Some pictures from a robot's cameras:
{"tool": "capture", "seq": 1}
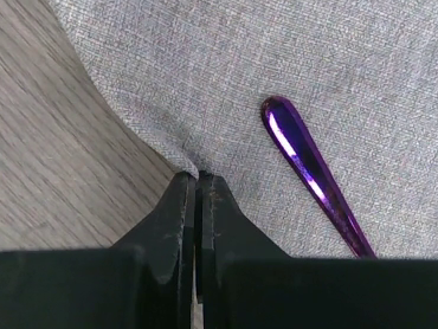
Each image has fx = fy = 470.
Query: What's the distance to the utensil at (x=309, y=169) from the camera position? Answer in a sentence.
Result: The distance between the lens and the utensil at (x=309, y=169) is 151 millimetres.
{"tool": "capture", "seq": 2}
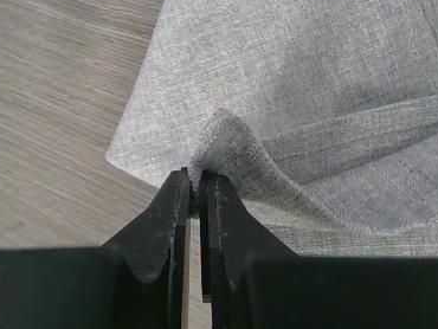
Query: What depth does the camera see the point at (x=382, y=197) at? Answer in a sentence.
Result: Seen from the camera, the point at (x=382, y=197) lies at a depth of 163 millimetres.
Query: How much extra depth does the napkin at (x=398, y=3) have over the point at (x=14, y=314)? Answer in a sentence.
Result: The range offset of the napkin at (x=398, y=3) beyond the point at (x=14, y=314) is 147 millimetres.
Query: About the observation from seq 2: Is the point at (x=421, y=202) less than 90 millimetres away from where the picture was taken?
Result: nope
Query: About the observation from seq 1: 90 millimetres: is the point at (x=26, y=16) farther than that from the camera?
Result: yep
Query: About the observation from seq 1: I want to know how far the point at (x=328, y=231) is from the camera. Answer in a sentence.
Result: From the lens, the point at (x=328, y=231) is about 161 millimetres away.
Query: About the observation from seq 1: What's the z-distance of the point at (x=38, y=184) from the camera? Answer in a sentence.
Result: The distance between the lens and the point at (x=38, y=184) is 146 millimetres.
